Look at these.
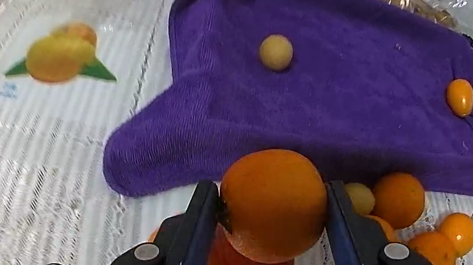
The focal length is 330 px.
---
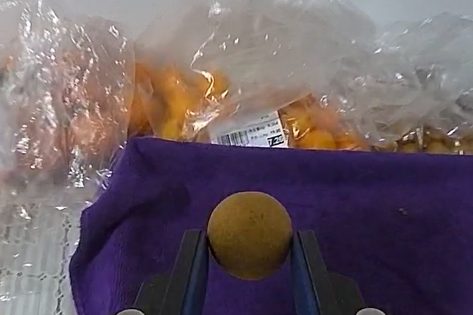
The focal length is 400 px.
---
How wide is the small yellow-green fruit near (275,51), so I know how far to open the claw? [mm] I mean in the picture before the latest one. around 26 millimeters
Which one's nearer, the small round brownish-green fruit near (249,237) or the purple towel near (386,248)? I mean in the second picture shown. the small round brownish-green fruit
